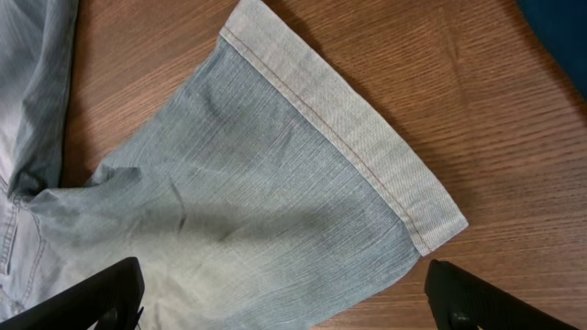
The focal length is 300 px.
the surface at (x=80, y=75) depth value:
27.3 cm
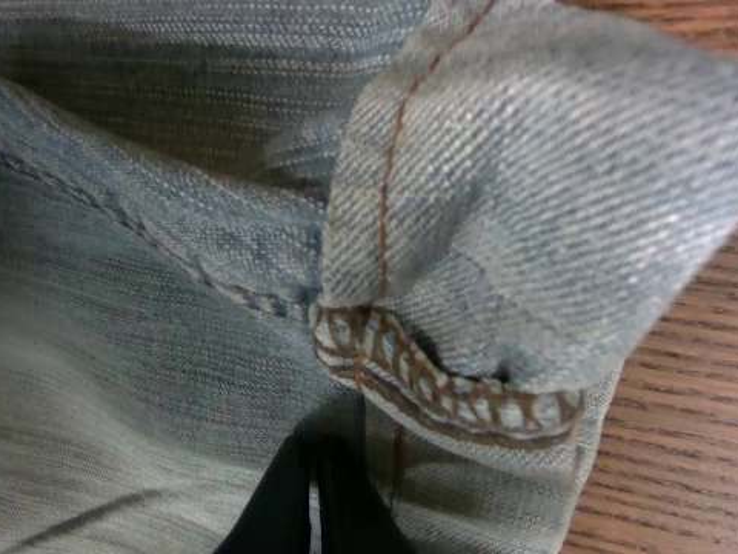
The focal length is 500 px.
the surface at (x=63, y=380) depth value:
10.6 cm
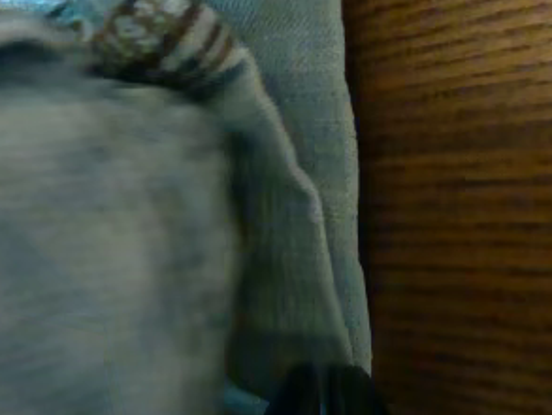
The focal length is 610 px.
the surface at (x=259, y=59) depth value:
8.5 cm
